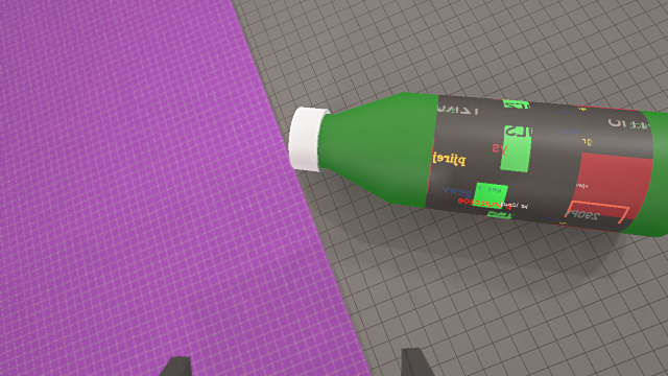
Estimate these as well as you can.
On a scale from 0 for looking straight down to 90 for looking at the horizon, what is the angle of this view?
19°
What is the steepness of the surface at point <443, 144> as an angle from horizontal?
14°
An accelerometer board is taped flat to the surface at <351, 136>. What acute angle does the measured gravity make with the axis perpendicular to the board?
25°
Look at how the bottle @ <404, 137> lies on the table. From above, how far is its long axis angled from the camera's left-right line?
10°
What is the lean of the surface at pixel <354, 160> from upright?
42°
